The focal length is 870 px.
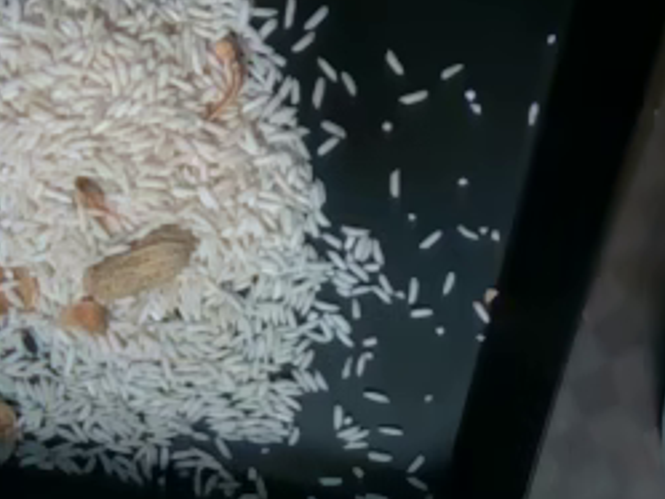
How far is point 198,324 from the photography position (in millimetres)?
223

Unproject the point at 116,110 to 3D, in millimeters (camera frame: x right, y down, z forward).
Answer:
(-48, -30, 205)

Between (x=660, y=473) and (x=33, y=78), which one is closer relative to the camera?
(x=33, y=78)

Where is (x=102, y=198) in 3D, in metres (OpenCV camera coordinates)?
(-0.052, -0.011, 0.209)

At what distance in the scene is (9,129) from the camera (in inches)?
8.32

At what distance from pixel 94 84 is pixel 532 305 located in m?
0.114

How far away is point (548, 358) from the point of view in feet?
0.649

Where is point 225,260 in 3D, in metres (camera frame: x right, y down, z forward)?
(-0.026, 0.003, 0.219)

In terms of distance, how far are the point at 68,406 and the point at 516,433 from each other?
11.4 centimetres

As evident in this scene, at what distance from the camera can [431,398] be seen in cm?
22.9

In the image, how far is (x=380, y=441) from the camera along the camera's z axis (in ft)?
0.758

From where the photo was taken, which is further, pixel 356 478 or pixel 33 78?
pixel 356 478

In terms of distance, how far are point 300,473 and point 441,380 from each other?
46 millimetres

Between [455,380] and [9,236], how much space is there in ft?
0.380

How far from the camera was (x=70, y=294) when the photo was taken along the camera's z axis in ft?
0.723

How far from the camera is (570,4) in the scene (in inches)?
8.24

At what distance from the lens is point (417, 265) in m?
0.222

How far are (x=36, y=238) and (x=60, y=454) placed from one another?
2.26 inches

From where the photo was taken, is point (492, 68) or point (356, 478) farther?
point (356, 478)

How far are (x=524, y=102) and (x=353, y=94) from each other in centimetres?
4.2

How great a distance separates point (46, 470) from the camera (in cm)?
23.2
